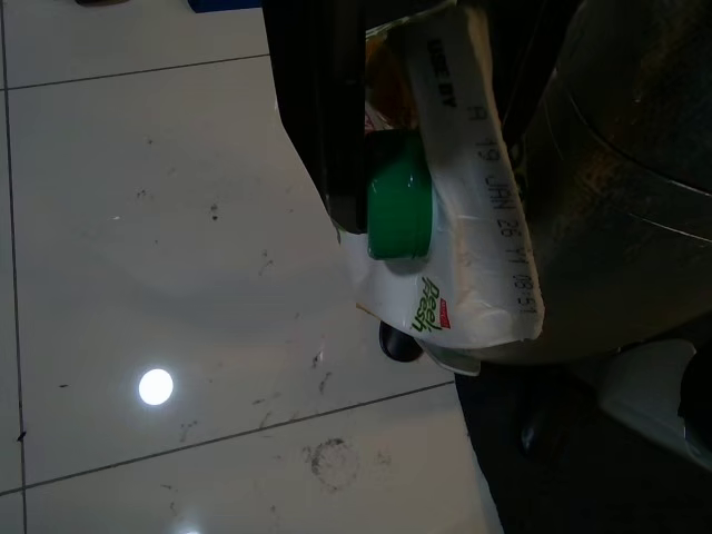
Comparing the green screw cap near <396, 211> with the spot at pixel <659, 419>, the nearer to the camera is the green screw cap near <396, 211>.
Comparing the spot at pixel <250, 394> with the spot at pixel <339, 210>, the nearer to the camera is the spot at pixel <339, 210>.
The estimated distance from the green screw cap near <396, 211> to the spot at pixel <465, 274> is 2 cm.
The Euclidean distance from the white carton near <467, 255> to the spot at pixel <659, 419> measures 41 cm.
